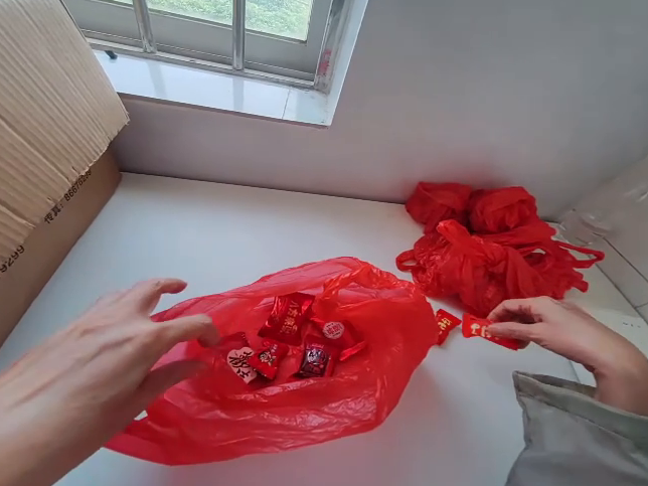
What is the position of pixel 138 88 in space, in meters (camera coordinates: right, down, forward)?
(-0.306, -0.339, 0.512)

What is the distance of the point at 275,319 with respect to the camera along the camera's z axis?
35.7 centimetres

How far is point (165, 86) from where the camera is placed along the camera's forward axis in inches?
20.01

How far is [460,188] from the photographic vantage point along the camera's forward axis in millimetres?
501

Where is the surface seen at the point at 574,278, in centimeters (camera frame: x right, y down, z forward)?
(35.6, 6.7, 43.8)

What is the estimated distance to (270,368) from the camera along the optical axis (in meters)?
0.32

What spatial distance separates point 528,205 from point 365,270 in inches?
15.00

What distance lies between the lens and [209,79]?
48.8cm

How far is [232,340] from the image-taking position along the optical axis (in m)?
0.34

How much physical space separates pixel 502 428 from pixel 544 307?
0.22 meters

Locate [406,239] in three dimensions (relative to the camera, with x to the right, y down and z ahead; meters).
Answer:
(0.146, -0.008, 0.553)

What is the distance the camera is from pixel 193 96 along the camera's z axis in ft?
1.71

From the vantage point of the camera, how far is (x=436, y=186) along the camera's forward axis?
496mm

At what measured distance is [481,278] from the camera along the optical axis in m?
0.39
